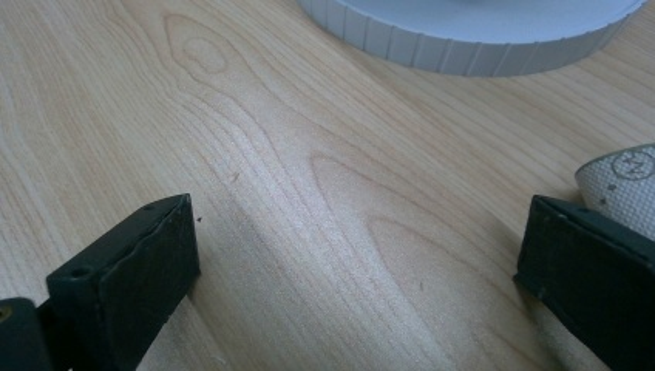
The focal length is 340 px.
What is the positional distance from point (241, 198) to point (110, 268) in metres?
0.053

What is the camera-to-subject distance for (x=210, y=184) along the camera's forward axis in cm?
10.8

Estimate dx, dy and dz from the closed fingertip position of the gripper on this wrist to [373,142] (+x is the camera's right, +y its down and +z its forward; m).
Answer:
(0.007, -0.021, 0.002)

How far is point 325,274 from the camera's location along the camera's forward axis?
95 millimetres

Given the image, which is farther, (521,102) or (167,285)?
(521,102)

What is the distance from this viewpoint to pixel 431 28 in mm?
119

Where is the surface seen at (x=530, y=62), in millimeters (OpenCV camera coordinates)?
(75, -45, 123)

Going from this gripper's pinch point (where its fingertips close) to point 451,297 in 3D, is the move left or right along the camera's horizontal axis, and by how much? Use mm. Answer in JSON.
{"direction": "right", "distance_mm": 25}

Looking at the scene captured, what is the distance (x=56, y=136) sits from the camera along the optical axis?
116 mm

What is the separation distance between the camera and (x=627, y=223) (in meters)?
0.082

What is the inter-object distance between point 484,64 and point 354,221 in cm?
7.7

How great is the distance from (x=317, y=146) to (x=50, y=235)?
8.6 cm

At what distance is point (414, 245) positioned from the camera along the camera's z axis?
0.323 ft

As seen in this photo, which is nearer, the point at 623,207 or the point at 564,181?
the point at 623,207

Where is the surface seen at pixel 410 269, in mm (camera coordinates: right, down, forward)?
(24, 24, 95)

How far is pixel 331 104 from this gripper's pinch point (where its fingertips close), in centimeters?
3.8

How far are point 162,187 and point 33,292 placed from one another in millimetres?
44

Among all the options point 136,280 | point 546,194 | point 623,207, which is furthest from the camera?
point 546,194

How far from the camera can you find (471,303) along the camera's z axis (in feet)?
0.298

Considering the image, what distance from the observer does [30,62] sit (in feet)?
0.434

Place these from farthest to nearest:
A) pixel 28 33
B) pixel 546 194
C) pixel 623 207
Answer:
pixel 28 33
pixel 546 194
pixel 623 207

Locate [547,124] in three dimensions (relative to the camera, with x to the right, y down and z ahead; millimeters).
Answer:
(78, -21, 118)

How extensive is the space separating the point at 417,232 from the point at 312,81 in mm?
69

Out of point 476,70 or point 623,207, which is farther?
point 476,70

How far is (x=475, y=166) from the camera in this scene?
0.363ft

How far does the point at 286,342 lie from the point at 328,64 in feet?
0.327

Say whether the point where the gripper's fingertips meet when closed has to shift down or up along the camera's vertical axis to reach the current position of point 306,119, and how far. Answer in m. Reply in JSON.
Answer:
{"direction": "up", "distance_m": 0.030}
